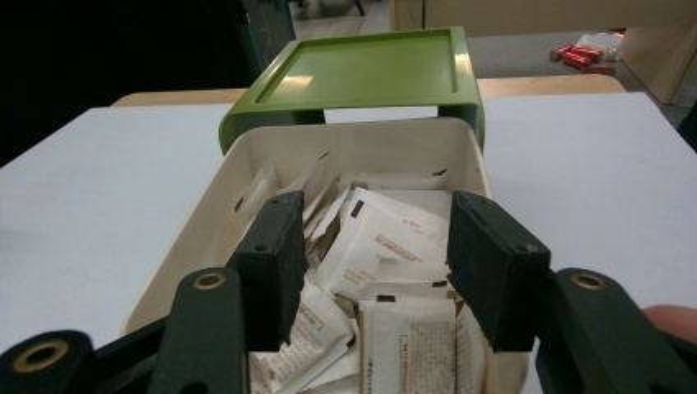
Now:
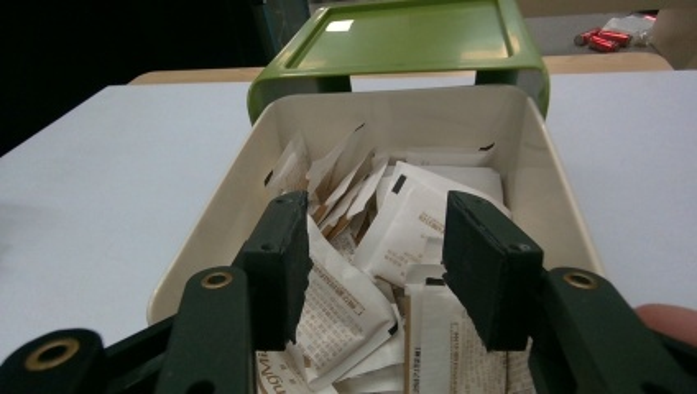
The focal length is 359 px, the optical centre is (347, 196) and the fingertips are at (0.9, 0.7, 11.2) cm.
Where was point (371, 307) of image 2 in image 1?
[330, 322]
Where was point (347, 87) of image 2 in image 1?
[313, 120]
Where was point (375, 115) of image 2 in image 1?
[338, 145]
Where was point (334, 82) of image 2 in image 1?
[301, 115]
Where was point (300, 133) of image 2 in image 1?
[269, 161]
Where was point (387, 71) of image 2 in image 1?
[347, 106]
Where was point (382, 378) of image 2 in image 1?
[341, 387]
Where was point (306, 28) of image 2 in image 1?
[278, 61]
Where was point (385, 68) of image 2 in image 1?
[345, 103]
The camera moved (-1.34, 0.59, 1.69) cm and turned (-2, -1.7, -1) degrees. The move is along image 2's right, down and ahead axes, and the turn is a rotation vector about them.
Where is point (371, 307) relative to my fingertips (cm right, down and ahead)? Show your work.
Match in image 1: (330, 322)
Lens distortion: small
Corrected for the turn = (330, 322) rotated by (2, 1.7, 1) degrees = (339, 308)
Parallax in x = 339 − 371 = -32 px
Pixels from centre = 339 − 347 = -8 px
Depth = (focal length × move right − pixels from centre × move ahead) / parallax = (359 × (-1.34) − (-8) × 1.69) / (-32) = (-481.06 − (-13.52)) / (-32) = -467.54 / (-32) = 14.6 cm
Right of the camera = (x − centre x) × depth / focal length = (371 − 347) × 14.6 / 359 = 1.0 cm
Down from the camera = (y − centre y) × depth / focal length = (307 − 196) × 14.6 / 359 = 4.5 cm
Offset = (right, down, depth) − fingertips = (1.0, 4.5, 14.6) − (0.9, 0.7, 11.2) = (0.1, 3.8, 3.4) cm
Would the fingertips close on that exact spot? no
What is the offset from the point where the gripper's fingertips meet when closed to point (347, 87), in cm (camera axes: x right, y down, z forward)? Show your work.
Match in image 1: (313, 120)
Lens distortion: small
Corrected for the turn = (313, 120) rotated by (2, 1.7, 1) degrees = (325, 107)
Parallax in x = 325 − 347 = -22 px
Pixels from centre = 325 − 347 = -22 px
Depth = (focal length × move right − pixels from centre × move ahead) / parallax = (359 × (-1.34) − (-22) × 1.69) / (-22) = (-481.06 − (-37.18)) / (-22) = -443.88 / (-22) = 20.2 cm
Right of the camera = (x − centre x) × depth / focal length = (347 − 347) × 20.2 / 359 = 0.0 cm
Down from the camera = (y − centre y) × depth / focal length = (87 − 196) × 20.2 / 359 = -6.1 cm
Offset = (right, down, depth) − fingertips = (0.0, -6.1, 20.2) − (0.9, 0.7, 11.2) = (-0.9, -6.8, 9.0) cm
Would the fingertips close on that exact spot? no
